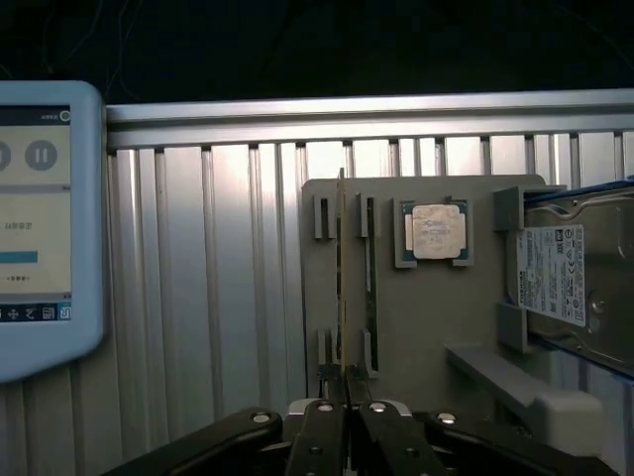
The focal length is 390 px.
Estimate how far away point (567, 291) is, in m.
0.247
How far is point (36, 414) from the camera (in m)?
0.325
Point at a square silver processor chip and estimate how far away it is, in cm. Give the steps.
Location: (439, 225)
Endpoints: (412, 232), (466, 232)
Apparent size = 466 − 412 = 54 px
Real size ≈ 4.4 cm
Distance = focal length × real size / apparent size = 390 × 4.4 / 54 = 31.8 cm
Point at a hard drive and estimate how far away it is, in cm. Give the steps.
Location: (571, 263)
Endpoints: (570, 190), (570, 351)
Apparent size = 351 − 190 = 161 px
Real size ≈ 10.4 cm
Distance = focal length × real size / apparent size = 390 × 10.4 / 161 = 25.2 cm
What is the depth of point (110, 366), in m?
0.327
